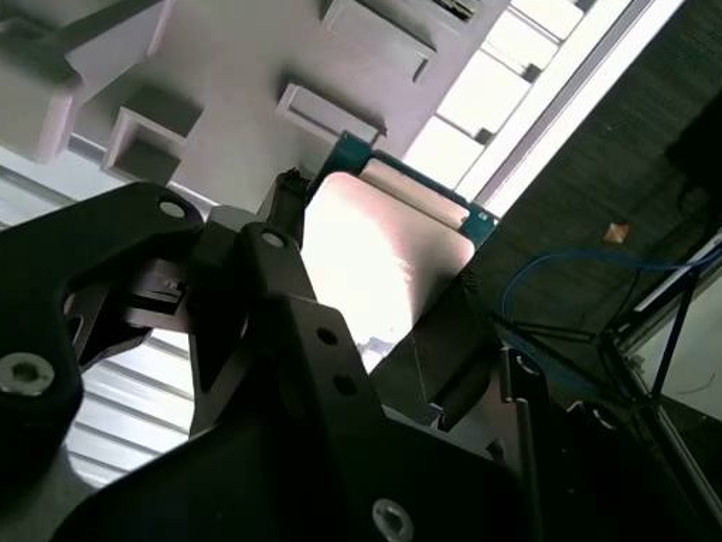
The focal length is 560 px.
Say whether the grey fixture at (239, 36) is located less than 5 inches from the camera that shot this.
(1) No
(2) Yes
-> 1
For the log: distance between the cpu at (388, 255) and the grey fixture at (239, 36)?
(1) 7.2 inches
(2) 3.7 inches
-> 1
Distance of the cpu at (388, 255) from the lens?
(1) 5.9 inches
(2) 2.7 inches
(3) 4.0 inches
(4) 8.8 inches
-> 1
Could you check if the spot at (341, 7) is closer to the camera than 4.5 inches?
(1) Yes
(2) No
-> 2
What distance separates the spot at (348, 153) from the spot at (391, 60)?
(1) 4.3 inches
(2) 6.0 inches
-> 2
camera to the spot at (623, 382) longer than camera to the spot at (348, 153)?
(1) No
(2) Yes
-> 2
